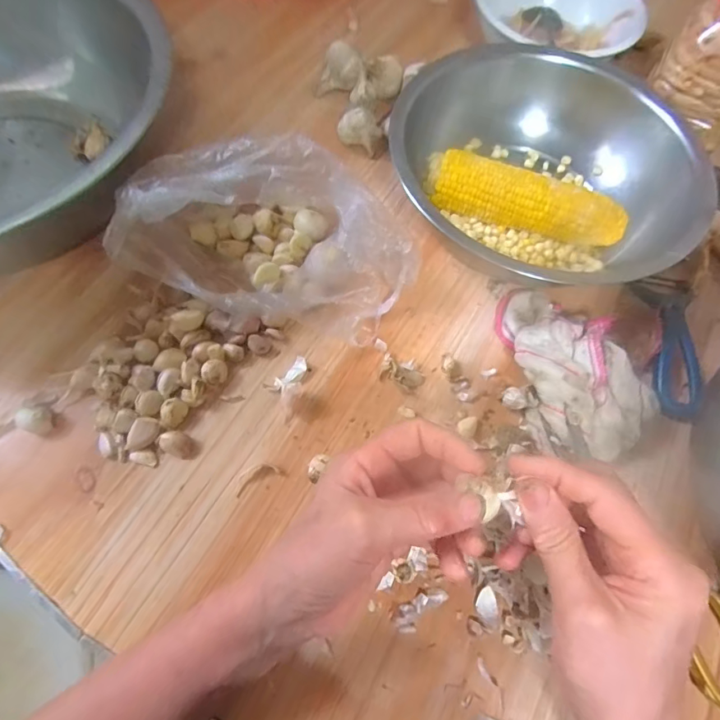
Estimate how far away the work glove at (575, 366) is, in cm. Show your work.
Edges: (542, 295), (542, 449)
True size ~ 12.7 cm
Apparent size = 449 - 295 = 154 px
Focal length ~ 450 px
Depth = focal length * true size / apparent size = 450 * 12.7 / 154 = 37.1 cm
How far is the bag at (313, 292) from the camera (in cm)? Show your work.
Edges: (135, 172), (401, 294)
True size ~ 24.6 cm
Apparent size = sqrt((401 - 135)**2 + (294 - 172)**2) = 293 px
Depth = focal length * true size / apparent size = 450 * 24.6 / 293 = 37.8 cm
